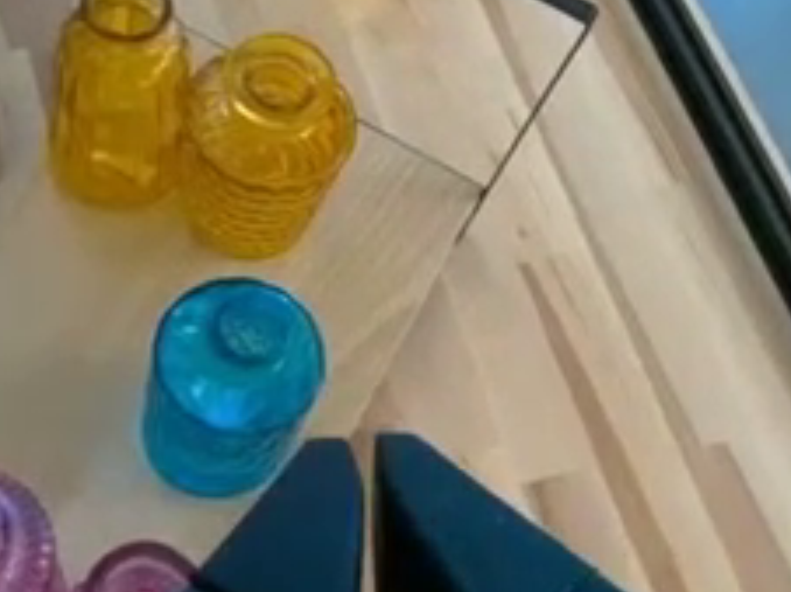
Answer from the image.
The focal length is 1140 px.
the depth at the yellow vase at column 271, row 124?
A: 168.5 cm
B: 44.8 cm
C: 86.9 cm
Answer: B
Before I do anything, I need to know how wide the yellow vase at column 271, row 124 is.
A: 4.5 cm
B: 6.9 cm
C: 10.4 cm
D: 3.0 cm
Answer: B
